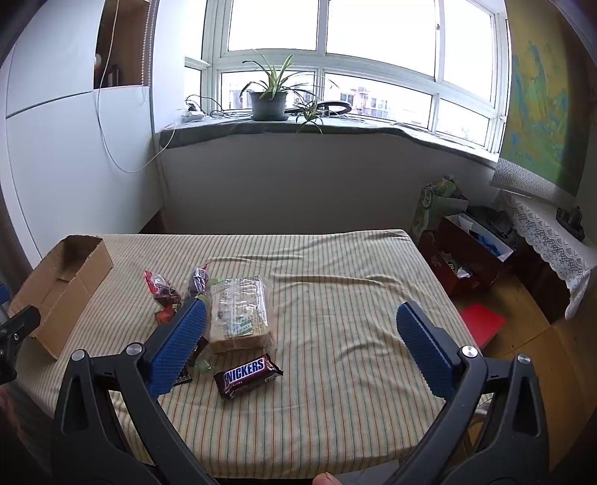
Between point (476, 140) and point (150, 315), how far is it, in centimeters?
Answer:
230.5 centimeters
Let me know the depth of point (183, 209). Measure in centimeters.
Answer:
87.8 centimeters
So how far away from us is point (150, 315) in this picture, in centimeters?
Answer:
28.2 centimeters
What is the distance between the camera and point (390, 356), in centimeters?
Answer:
25.3 centimeters
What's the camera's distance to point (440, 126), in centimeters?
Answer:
139.1 centimeters
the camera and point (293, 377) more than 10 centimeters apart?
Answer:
yep
